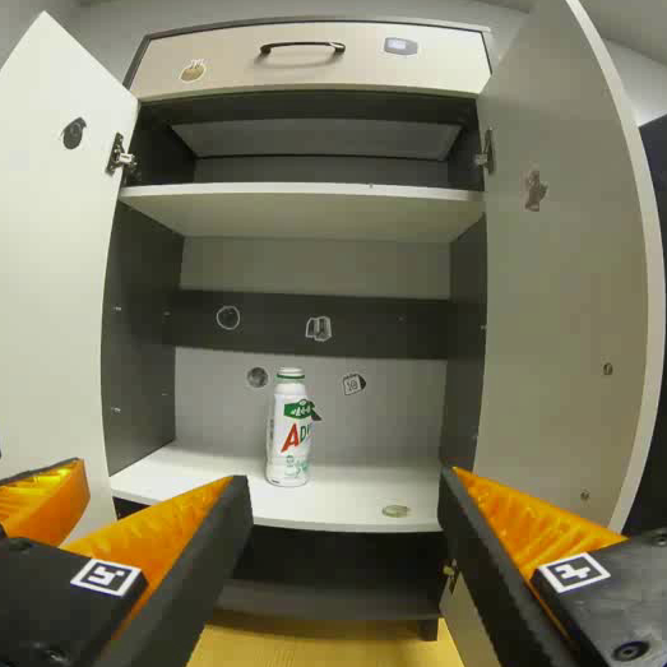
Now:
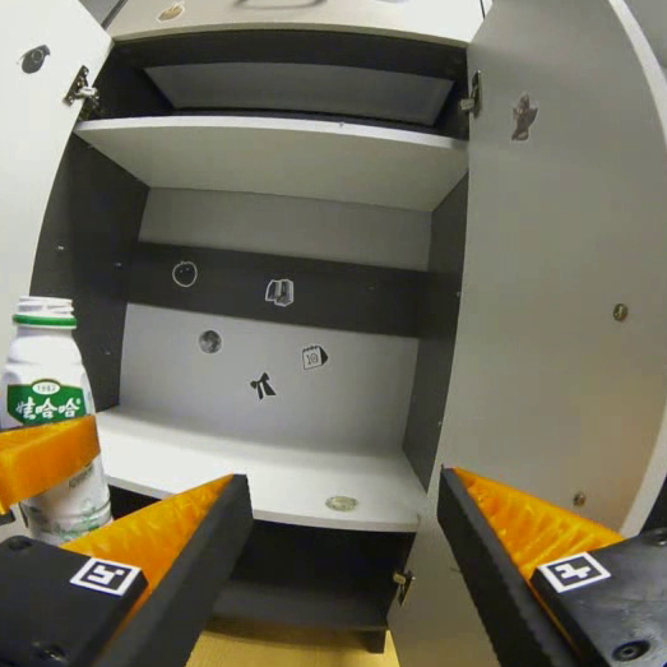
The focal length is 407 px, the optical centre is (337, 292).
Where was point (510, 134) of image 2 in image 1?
[523, 200]
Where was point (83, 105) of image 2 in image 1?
[123, 172]
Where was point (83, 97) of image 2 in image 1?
[122, 164]
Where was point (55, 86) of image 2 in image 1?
[96, 157]
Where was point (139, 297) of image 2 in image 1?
[186, 341]
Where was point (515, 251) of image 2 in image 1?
[530, 304]
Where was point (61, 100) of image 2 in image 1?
[103, 170]
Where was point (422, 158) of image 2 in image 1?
[442, 208]
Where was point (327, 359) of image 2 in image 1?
[365, 384]
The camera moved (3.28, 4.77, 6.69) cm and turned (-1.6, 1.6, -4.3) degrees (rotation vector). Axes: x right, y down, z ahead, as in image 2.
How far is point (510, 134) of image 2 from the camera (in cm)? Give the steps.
Same point in image 1: (523, 200)
Lens distortion: too large to triangulate
Estimated depth ~ 28.0 cm
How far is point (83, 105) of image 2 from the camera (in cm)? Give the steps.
Same point in image 1: (123, 172)
Lens distortion: too large to triangulate
Estimated depth ~ 39.1 cm
